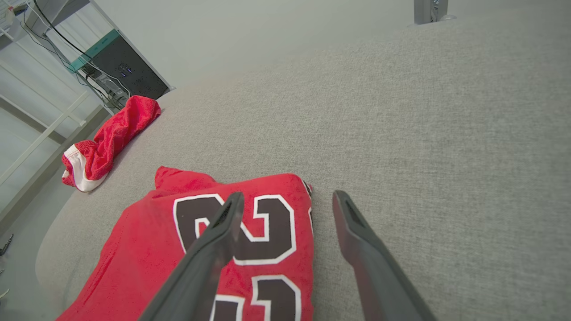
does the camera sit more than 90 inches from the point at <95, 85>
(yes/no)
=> No.
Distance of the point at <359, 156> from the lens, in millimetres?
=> It's roughly 171 millimetres from the lens.
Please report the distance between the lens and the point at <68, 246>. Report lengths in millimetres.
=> Depth: 316 millimetres.
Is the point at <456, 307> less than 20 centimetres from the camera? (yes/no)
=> Yes.
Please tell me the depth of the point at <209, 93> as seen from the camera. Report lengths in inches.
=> It's about 15.7 inches away.
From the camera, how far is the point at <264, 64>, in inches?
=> It's about 15.3 inches away.
